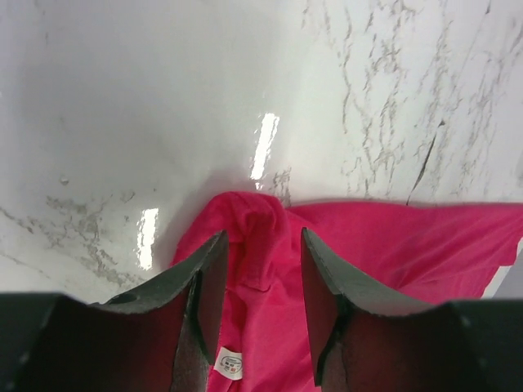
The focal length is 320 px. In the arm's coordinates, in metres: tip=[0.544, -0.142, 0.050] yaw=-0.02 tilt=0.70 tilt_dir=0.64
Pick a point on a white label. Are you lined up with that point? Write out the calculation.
White label: pixel (230, 363)
Where the gripper would land if lowered vertically: (238, 216)
Gap right in the image: about -0.010 m
Gap up in the image: about -0.116 m
Image right, in the arm's axes = (cos(yaw), sin(yaw)) = (cos(-0.02), sin(-0.02)) = (1.000, -0.020)
Image up, in the arm's axes = (-sin(yaw), cos(yaw)) = (0.020, 1.000)
Move = gap right * image right + gap up * image up = -0.010 * (1.000, -0.020) + (-0.116) * (0.020, 1.000) = (-0.012, -0.116) m
Target = tip + move = (0.544, -0.142) + (-0.012, -0.116) = (0.532, -0.258) m
Length of the move = sqrt((-0.012)^2 + (-0.116)^2) = 0.117 m
Lined up (within 0.02 m)? 0.117 >= 0.02, so no
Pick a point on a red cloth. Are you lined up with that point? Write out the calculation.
Red cloth: pixel (440, 253)
Where the gripper would land if lowered vertically: (238, 216)
Gap right in the image: about 0.254 m
Gap up in the image: about -0.135 m
Image right, in the arm's axes = (cos(yaw), sin(yaw)) = (cos(-0.02), sin(-0.02)) = (1.000, -0.020)
Image up, in the arm's axes = (-sin(yaw), cos(yaw)) = (0.020, 1.000)
Move = gap right * image right + gap up * image up = 0.254 * (1.000, -0.020) + (-0.135) * (0.020, 1.000) = (0.251, -0.140) m
Target = tip + move = (0.544, -0.142) + (0.251, -0.140) = (0.795, -0.282) m
Length of the move = sqrt(0.251^2 + (-0.140)^2) = 0.287 m
Lined up (within 0.02 m)? 0.287 >= 0.02, so no
